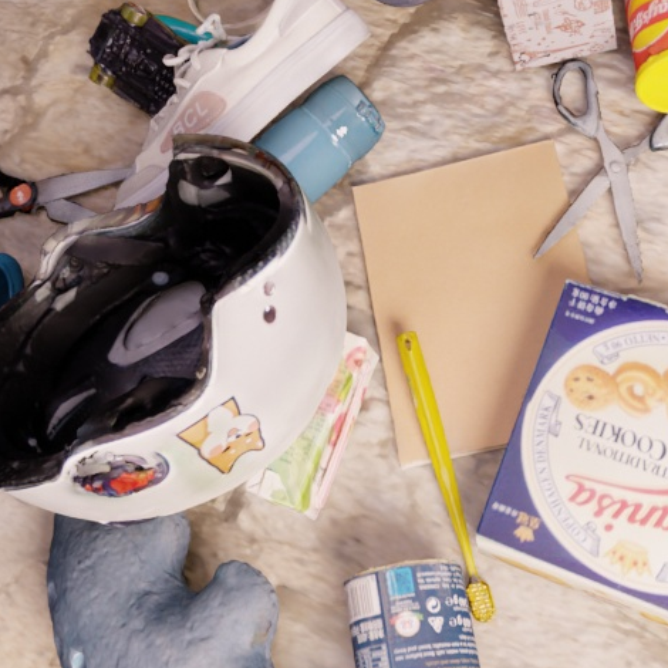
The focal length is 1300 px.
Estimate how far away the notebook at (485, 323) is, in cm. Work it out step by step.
Edges: (450, 163), (502, 447)
Real size ~ 19.8 cm
Size in pixels = sqrt((502 - 450)**2 + (447 - 163)**2) = 289 px
Depth = focal length * real size / size in pixels = 1300 * 19.8 / 289 = 89.1 cm
